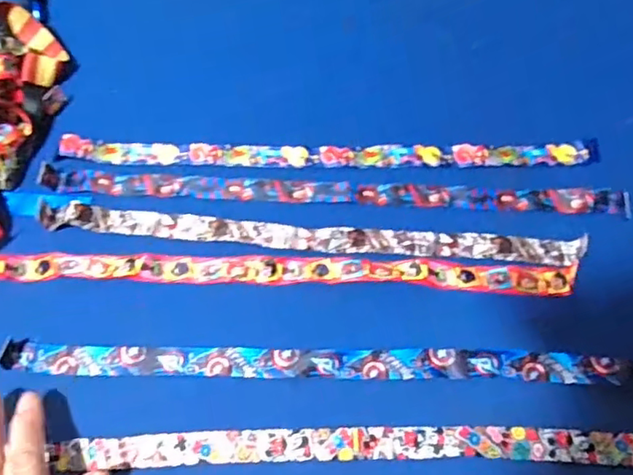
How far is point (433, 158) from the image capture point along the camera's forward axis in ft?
1.535

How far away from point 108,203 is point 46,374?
136 mm

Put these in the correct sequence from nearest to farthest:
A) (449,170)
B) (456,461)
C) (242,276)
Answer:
(456,461), (242,276), (449,170)

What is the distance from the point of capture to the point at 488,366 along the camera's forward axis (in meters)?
0.396

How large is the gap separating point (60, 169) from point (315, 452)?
0.975 ft

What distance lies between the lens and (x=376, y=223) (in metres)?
0.443

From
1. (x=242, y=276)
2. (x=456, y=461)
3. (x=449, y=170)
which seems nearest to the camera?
(x=456, y=461)

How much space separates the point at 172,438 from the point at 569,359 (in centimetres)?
27.3

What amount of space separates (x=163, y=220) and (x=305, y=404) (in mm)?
178

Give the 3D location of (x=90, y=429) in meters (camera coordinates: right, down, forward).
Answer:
(-0.151, 0.128, 0.369)

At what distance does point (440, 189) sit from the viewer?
0.459m

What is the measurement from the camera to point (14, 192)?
448 mm

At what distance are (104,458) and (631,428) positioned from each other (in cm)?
34.4

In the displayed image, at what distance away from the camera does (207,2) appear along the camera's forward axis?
0.678 metres

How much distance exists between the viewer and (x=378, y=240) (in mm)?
436

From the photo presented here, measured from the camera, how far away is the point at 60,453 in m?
0.361

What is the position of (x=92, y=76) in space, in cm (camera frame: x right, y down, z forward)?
(-26.6, -19.2, 65.5)

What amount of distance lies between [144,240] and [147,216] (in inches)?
0.84

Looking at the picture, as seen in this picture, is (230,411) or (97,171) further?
(97,171)

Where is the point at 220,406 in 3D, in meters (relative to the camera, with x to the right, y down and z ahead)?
(-0.065, 0.115, 0.380)

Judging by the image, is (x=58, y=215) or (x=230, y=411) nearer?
(x=230, y=411)

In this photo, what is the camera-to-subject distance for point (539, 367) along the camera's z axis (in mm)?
397

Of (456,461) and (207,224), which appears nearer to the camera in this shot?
(456,461)
